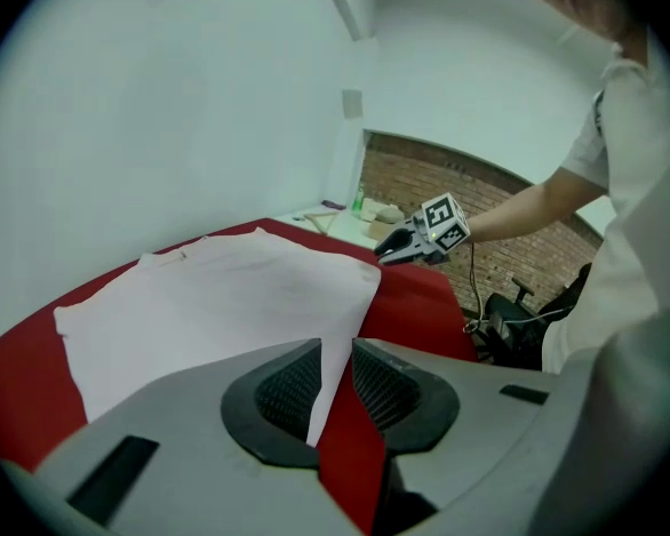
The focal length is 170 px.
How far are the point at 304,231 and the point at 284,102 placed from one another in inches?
22.72

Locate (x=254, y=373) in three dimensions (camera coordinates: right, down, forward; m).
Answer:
(-0.035, 0.047, 0.066)

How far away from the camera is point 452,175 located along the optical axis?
114.6cm

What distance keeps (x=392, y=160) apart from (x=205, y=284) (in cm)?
154.3

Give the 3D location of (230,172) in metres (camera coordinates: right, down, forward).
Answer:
(-0.355, -0.321, 0.481)

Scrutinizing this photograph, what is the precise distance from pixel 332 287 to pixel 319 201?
3.257 ft

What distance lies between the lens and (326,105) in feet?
2.626

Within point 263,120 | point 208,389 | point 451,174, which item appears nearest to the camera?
point 208,389

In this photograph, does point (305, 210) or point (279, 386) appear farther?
point (305, 210)

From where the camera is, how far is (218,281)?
30.4 cm

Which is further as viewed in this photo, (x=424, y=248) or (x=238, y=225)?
(x=238, y=225)

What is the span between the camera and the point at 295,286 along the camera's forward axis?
34.5cm

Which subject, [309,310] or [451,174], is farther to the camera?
[451,174]

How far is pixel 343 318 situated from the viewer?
29.9cm

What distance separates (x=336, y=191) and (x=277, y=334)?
1267 millimetres

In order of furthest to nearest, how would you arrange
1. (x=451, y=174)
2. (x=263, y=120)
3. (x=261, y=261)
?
1. (x=451, y=174)
2. (x=263, y=120)
3. (x=261, y=261)

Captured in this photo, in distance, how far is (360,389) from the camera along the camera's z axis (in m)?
0.102

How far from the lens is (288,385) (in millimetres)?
76

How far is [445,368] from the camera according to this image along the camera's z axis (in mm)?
70

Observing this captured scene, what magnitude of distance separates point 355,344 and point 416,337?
24.8cm

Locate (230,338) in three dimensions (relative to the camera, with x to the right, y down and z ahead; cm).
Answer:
(-14.3, 9.9, 20.9)

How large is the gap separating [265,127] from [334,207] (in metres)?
0.711

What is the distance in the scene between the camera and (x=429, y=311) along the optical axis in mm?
367
